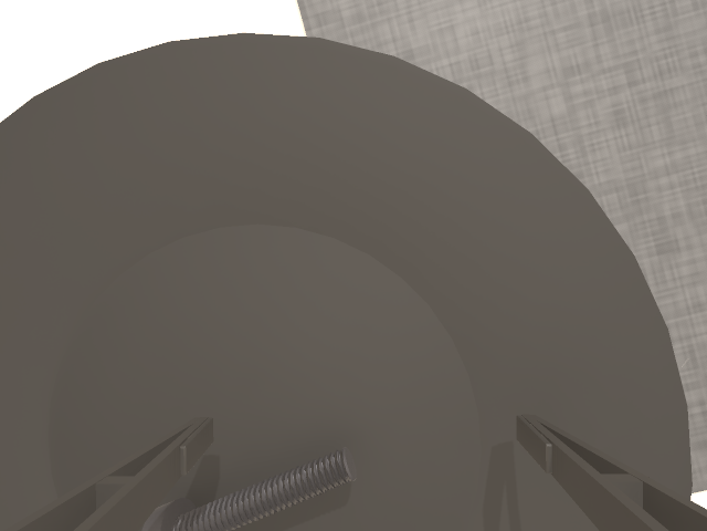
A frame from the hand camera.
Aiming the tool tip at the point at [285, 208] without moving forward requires 2.6 cm to the left and 6.7 cm up.
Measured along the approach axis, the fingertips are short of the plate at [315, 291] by 1.4 cm.
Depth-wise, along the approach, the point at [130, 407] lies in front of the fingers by 1.7 cm.
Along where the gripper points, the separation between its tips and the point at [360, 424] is 1.4 cm.
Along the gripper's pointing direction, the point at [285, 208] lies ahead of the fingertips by 1.2 cm.
